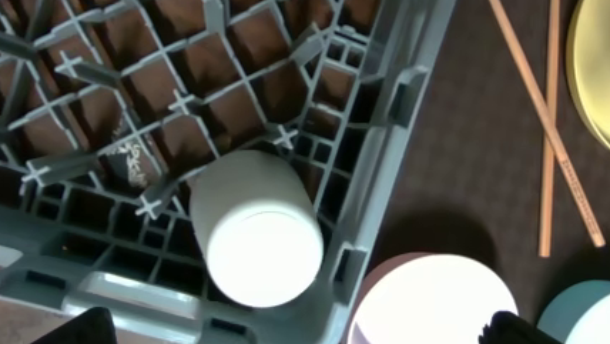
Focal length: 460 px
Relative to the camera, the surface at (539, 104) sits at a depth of 0.339 m.
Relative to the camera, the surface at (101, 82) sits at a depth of 0.260 m.
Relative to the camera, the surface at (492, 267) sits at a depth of 0.353 m.
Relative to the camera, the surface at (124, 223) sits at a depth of 0.298 m.
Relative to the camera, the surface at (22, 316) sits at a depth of 0.303 m.
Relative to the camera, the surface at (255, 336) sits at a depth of 0.239 m.
